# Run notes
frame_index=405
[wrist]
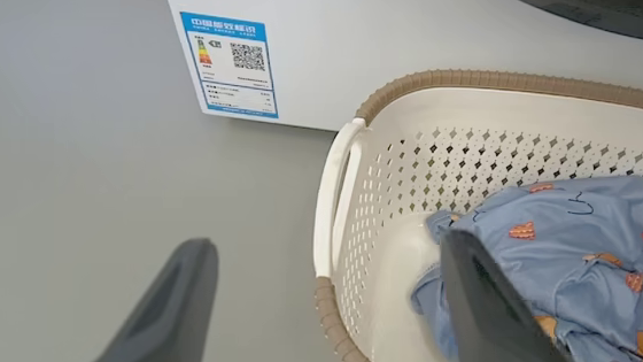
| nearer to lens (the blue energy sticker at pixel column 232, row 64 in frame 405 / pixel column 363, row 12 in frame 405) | pixel column 363, row 12 in frame 405 |
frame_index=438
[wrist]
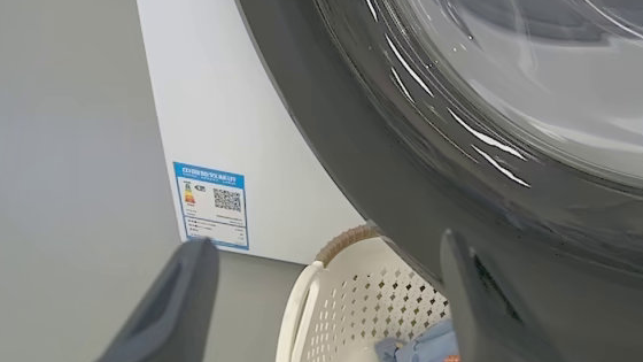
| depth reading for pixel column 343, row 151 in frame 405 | 0.304 m |
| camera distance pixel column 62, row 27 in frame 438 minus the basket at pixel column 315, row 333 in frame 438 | 0.412 m |
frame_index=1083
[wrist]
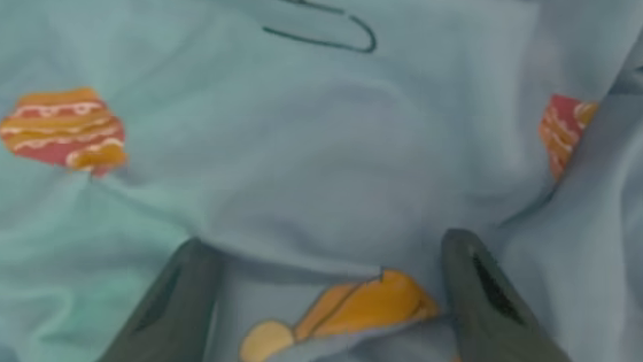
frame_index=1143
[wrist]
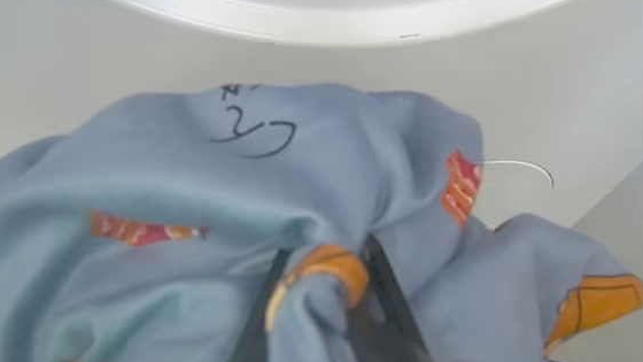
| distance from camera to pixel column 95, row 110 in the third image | 0.085 m |
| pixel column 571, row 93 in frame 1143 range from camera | 0.337 m |
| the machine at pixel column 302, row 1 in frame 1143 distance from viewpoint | 0.288 m |
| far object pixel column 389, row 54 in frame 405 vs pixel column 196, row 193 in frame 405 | pixel column 196, row 193 in frame 405 |
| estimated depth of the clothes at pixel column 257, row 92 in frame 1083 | 0.084 m |
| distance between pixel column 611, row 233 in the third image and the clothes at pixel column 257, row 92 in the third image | 0.059 m |
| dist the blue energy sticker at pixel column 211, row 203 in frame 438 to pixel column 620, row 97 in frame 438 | 0.346 m |
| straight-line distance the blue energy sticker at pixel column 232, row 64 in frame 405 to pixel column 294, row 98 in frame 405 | 0.056 m |
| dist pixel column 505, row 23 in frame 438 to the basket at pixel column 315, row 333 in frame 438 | 0.260 m |
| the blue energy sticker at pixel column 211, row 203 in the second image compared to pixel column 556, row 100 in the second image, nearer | pixel column 556, row 100 in the second image |
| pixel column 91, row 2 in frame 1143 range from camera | 0.267 m |
